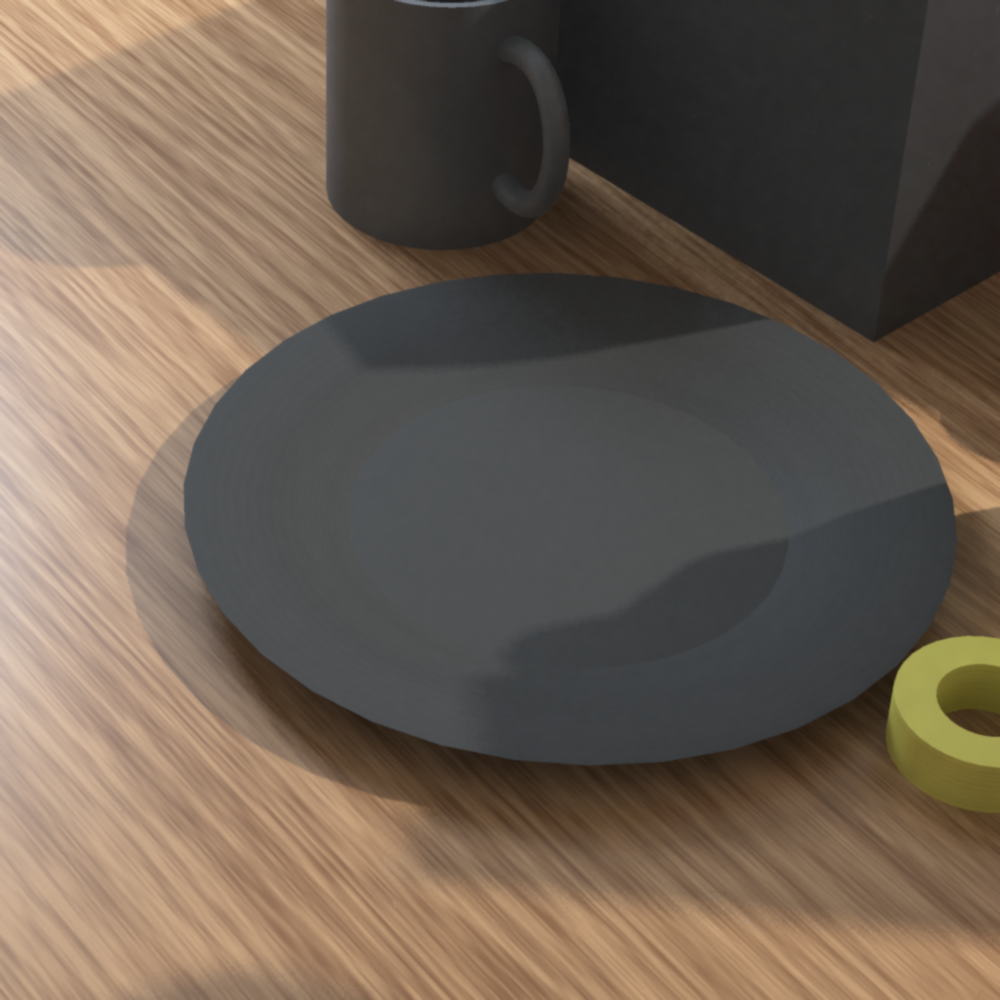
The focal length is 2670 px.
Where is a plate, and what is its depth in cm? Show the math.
Position in the image: (570, 518)
Endpoints: (184, 489), (955, 548)
Size in pixels = √((955 - 184)² + (548 - 489)²) = 773 px
Physical size ≈ 25.2 cm
Depth = focal length × physical size / size in pixels = 2670 × 25.2 / 773 = 87.0 cm
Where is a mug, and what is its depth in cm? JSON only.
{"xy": [444, 118], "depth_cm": 97.8}
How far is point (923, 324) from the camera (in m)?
0.990
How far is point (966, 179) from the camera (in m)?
0.967
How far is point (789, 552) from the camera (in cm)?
87.8
